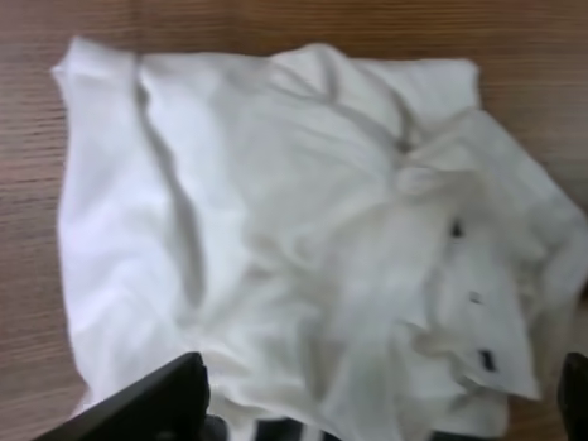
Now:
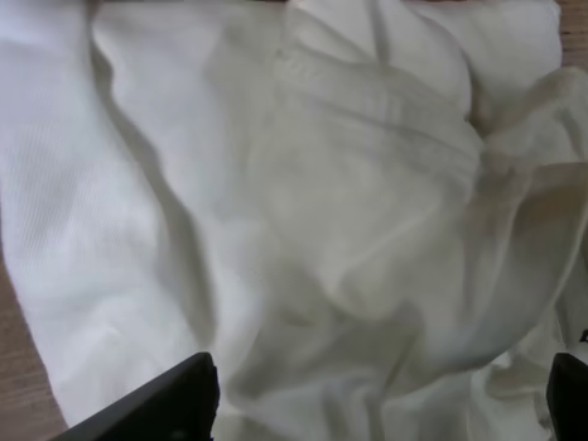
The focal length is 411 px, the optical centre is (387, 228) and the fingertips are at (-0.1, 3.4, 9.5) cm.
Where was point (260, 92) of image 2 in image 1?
[246, 116]
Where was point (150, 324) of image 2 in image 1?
[156, 282]
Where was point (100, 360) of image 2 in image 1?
[112, 316]
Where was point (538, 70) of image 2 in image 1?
[455, 110]
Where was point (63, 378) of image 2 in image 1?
[80, 329]
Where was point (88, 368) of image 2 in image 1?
[102, 322]
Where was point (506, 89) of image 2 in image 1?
[434, 124]
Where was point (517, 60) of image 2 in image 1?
[441, 103]
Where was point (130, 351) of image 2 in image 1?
[135, 311]
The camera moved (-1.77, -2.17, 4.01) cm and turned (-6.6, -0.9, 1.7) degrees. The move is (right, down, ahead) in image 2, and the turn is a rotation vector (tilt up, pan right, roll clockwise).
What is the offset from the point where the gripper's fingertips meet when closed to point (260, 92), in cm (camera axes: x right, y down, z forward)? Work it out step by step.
Match in image 1: (246, 116)
Lens distortion: small
With the camera's turn undone = (246, 116) rotated by (6.6, 0.9, -1.7) degrees = (244, 68)
Shift in y = 68 - 92 = -24 px
Pixels from centre = 68 - 228 = -160 px
Depth = (focal length × move down - pixels from centre × move ahead) / shift = (411 × (-2.17) - (-160) × 4.01) / (-24) = (-891.87 - (-641.6)) / (-24) = -250.27 / (-24) = 10.4 cm
Right of the camera = (x - centre x) × depth / focal length = (260 - 387) × 10.4 / 411 = -3.2 cm
Down from the camera = (y - centre y) × depth / focal length = (92 - 228) × 10.4 / 411 = -3.4 cm
Offset = (right, down, depth) - fingertips = (-3.2, -3.4, 10.4) - (-0.1, 3.4, 9.5) = (-3.1, -6.8, 0.9) cm
Between the fingers? no
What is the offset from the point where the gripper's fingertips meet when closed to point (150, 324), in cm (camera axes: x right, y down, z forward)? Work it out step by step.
Match in image 1: (156, 282)
Lens distortion: small
With the camera's turn undone = (156, 282) rotated by (6.6, 0.9, -1.7) degrees = (167, 241)
Shift in y = 241 - 324 = -83 px
Pixels from centre = 241 - 228 = 13 px
Depth = (focal length × move down - pixels from centre × move ahead) / shift = (411 × (-2.17) - 13 × 4.01) / (-83) = (-891.87 - 52.13) / (-83) = -944 / (-83) = 11.4 cm
Right of the camera = (x - centre x) × depth / focal length = (150 - 387) × 11.4 / 411 = -6.6 cm
Down from the camera = (y - centre y) × depth / focal length = (324 - 228) × 11.4 / 411 = 2.7 cm
Offset = (right, down, depth) - fingertips = (-6.6, 2.7, 11.4) - (-0.1, 3.4, 9.5) = (-6.5, -0.7, 1.9) cm
Between the fingers? no
